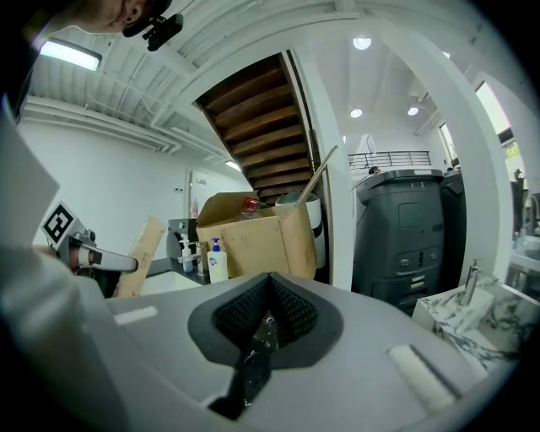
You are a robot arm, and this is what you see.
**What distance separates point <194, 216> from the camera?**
1186 mm.

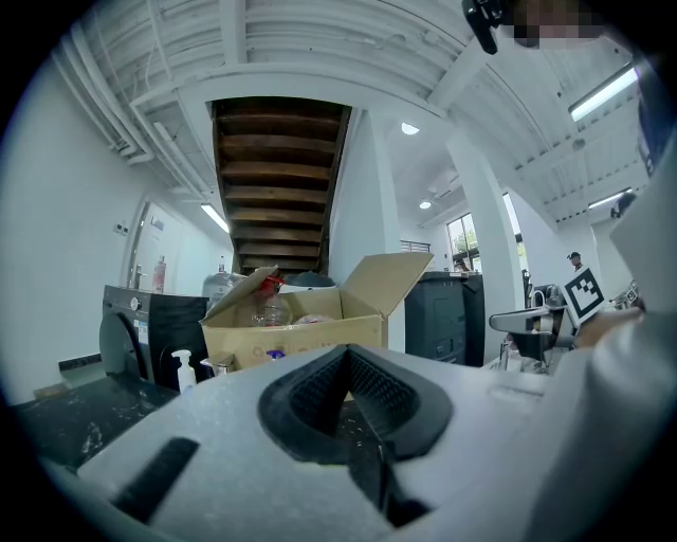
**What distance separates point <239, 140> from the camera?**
1129 mm.

